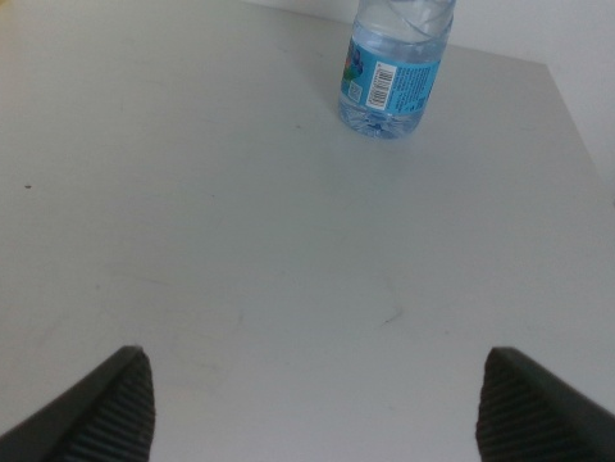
Need the closer of pixel (81,21) and pixel (434,267) to the camera.
Answer:
pixel (434,267)
What's the as-the-crow-flies distance from pixel (244,275) to pixel (182,368), in mm? Digits only.
Answer:
65
At what distance from the camera does pixel (124,125) appear, in mm? Digits only.
Answer:
386
